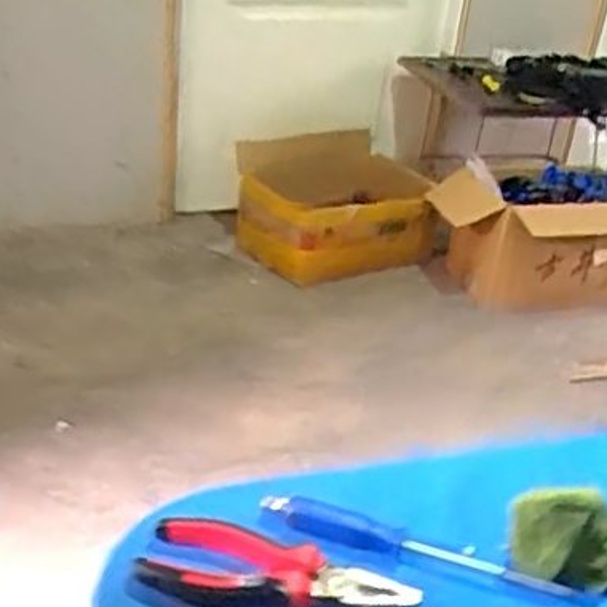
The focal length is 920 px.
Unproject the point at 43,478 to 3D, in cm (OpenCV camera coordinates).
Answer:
(-45.0, 30.3, 156.9)

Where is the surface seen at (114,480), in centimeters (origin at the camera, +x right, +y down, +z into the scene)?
(-32.9, 30.6, 157.7)

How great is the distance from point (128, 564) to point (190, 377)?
1440 millimetres

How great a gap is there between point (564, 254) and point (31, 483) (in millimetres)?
1293

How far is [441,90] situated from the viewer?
2467 millimetres

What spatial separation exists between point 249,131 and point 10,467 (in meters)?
1.42

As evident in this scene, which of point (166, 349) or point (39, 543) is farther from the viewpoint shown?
point (166, 349)

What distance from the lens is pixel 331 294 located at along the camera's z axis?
2.19 metres

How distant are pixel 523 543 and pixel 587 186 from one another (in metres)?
1.84

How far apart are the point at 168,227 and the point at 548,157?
1.05 metres

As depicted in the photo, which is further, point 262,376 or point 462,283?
point 462,283

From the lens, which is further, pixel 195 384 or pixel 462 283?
pixel 462 283

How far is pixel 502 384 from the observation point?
6.625 feet

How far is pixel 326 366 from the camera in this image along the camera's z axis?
2020 millimetres

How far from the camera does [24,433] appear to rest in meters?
1.69

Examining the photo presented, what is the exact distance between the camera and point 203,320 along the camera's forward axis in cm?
215.8

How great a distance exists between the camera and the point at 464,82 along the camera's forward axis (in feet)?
7.93

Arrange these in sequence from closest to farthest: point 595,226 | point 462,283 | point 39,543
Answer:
point 39,543, point 595,226, point 462,283

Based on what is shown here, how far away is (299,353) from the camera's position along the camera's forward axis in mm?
2051

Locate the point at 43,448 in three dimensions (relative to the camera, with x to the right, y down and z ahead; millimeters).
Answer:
(-469, 261, 1635)

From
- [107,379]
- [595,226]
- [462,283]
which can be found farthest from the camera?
[462,283]

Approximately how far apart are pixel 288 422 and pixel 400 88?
1177 mm

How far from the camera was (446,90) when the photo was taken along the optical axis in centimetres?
244.9
